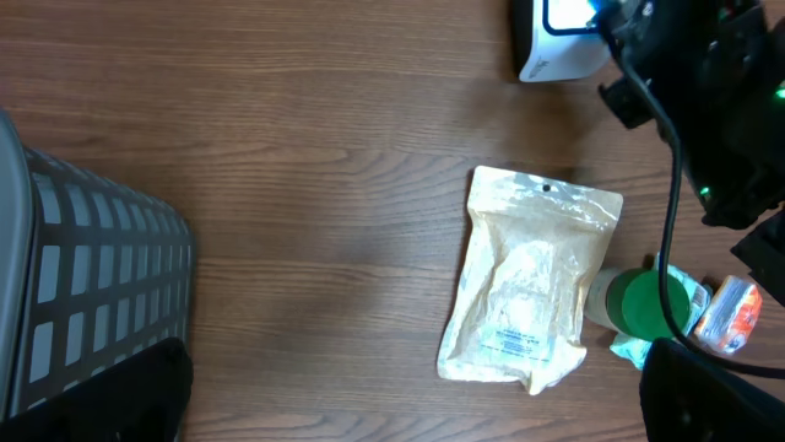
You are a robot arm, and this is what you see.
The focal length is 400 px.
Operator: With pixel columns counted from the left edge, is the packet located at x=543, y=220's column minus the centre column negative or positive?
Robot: positive
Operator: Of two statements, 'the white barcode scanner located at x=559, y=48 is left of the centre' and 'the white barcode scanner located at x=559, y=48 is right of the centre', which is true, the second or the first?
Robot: the second
